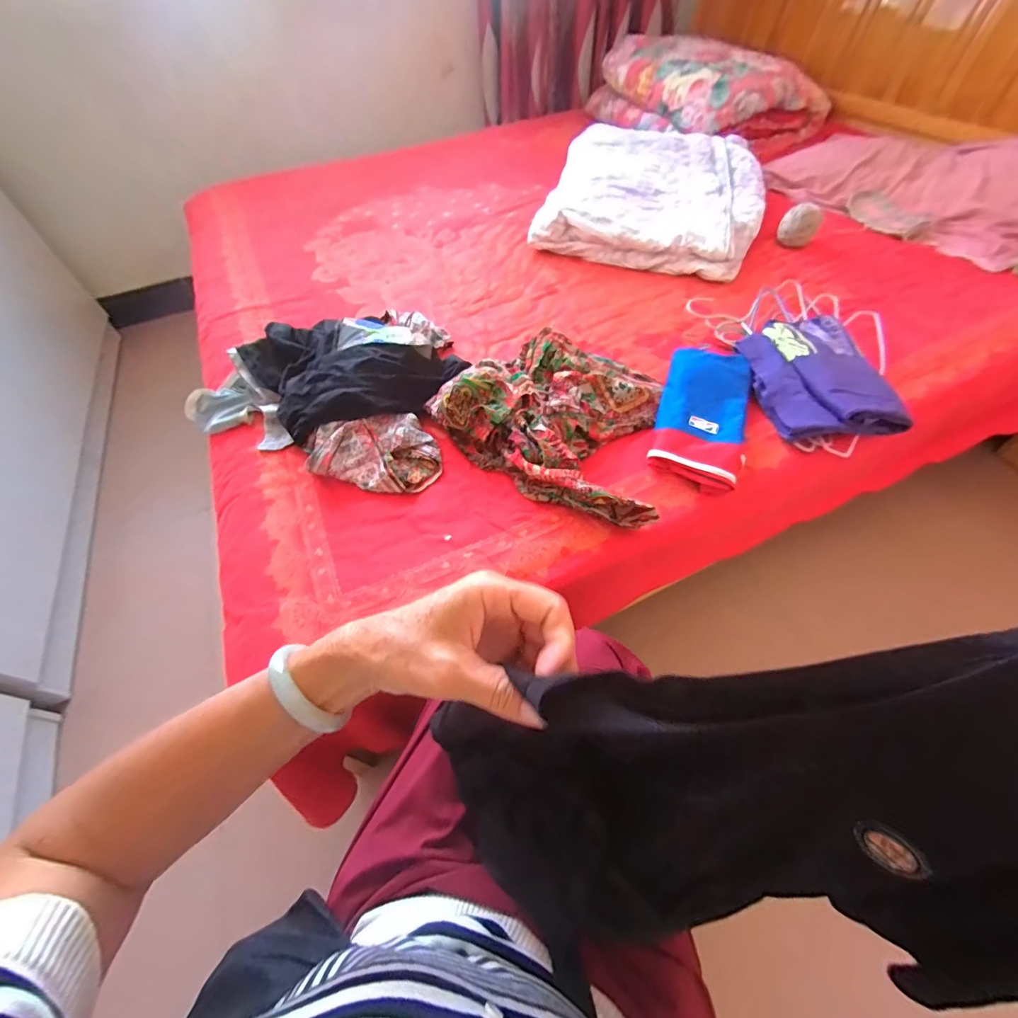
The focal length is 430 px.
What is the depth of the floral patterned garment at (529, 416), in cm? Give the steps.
Edges: (427, 405), (658, 519)
Physical size ≈ 40.6 cm
Size in the image = √((658 - 427)² + (519 - 405)²) = 258 px
Distance = focal length · physical size / size in the image = 430 · 40.6 / 258 = 67.7 cm
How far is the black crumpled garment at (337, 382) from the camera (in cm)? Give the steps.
Edges: (277, 415), (468, 363)
Physical size ≈ 34.2 cm
Size in the image = √((468 - 277)² + (415 - 363)²) = 198 px
Distance = focal length · physical size / size in the image = 430 · 34.2 / 198 = 74.3 cm
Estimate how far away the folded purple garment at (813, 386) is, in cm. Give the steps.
Edges: (735, 344), (911, 423)
Physical size ≈ 33.0 cm
Size in the image = √((911 - 735)² + (423 - 344)²) = 193 px
Distance = focal length · physical size / size in the image = 430 · 33.0 / 193 = 73.5 cm
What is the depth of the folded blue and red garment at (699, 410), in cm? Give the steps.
Edges: (733, 354), (702, 486)
Physical size ≈ 22.0 cm
Size in the image = √((733 - 702)² + (486 - 354)²) = 136 px
Distance = focal length · physical size / size in the image = 430 · 22.0 / 136 = 69.6 cm
